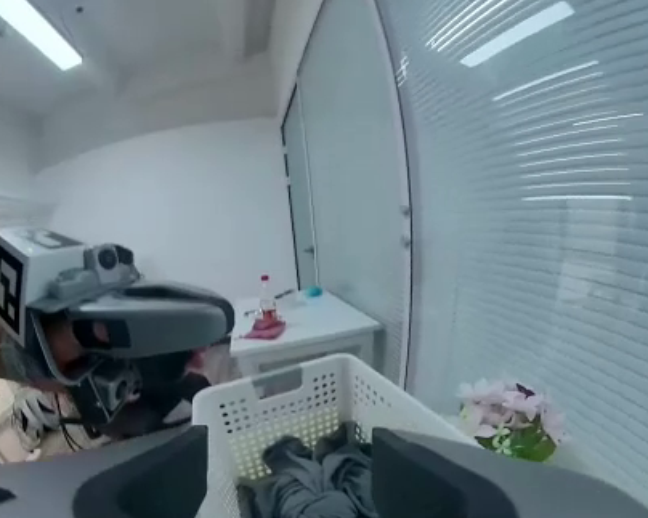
Point to a white slatted basket. (299, 377)
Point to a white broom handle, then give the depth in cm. Not in this picture.
Where in the image can you see the white side table? (308, 323)
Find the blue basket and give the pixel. No blue basket in this image.
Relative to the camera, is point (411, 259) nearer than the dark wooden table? Dark wooden table not visible.
